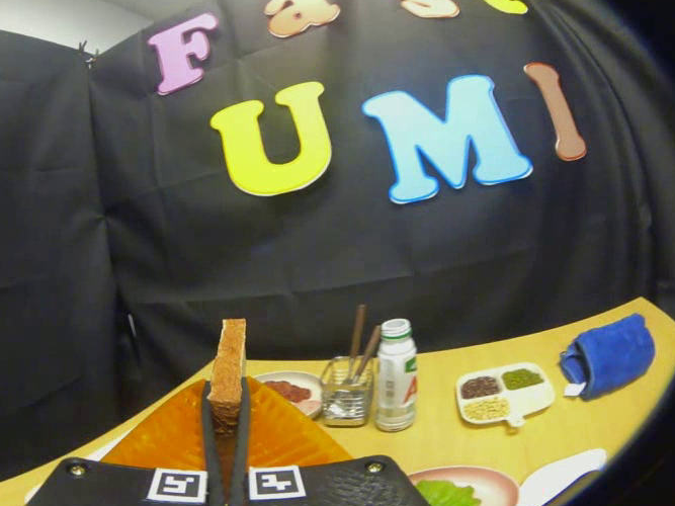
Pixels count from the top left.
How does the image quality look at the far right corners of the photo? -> Dark and curved, from a wide-angle lens.
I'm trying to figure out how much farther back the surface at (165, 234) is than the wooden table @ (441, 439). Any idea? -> It's 51.8 centimeters deeper.
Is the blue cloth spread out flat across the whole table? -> No, the blue cloth is bundled up at the right side of the table.
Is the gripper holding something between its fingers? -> Yes, it is holding a brown piece that looks like bread.
